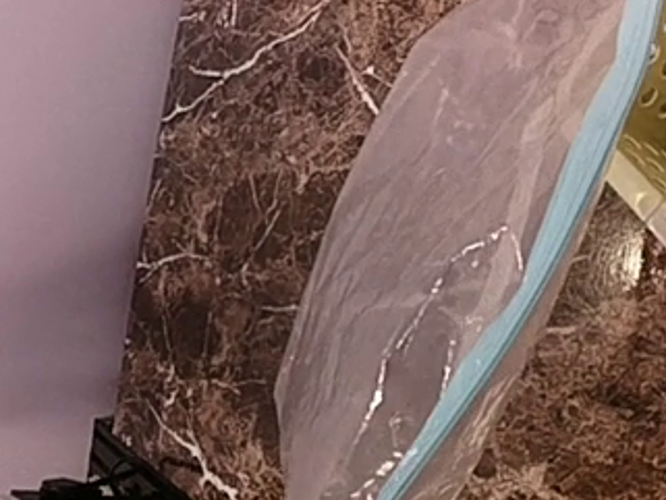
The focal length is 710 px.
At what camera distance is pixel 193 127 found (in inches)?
27.03

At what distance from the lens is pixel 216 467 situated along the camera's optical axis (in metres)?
0.56

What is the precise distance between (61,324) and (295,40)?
41.6 cm

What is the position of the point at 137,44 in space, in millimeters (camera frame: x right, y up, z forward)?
(-224, 242, 786)

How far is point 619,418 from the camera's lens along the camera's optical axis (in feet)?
0.99

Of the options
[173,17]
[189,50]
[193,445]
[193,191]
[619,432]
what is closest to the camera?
[619,432]

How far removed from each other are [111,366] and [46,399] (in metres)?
0.09

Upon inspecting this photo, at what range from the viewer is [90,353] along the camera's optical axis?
30.30 inches

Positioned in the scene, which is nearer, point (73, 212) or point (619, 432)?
point (619, 432)

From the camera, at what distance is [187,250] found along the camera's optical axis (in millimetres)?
660

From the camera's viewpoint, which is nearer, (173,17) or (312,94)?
(312,94)

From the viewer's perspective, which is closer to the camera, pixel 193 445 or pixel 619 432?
pixel 619 432

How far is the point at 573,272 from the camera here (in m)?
0.34

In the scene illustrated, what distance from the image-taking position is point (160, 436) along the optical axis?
65.2cm

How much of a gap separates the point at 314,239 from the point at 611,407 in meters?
0.26

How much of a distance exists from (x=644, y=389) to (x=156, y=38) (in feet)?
2.26

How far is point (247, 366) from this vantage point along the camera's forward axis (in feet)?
1.80

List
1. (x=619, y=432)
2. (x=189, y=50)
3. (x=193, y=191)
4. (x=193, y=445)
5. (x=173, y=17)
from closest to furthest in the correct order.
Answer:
1. (x=619, y=432)
2. (x=193, y=445)
3. (x=193, y=191)
4. (x=189, y=50)
5. (x=173, y=17)

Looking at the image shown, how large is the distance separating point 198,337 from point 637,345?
41.2 centimetres

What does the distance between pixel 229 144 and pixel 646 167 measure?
44.0 cm

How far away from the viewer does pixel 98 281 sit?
77.2cm

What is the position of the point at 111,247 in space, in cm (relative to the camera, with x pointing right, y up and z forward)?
(-25.1, 0.3, 77.8)

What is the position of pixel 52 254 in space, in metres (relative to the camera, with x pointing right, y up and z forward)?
(-0.306, -0.004, 0.738)
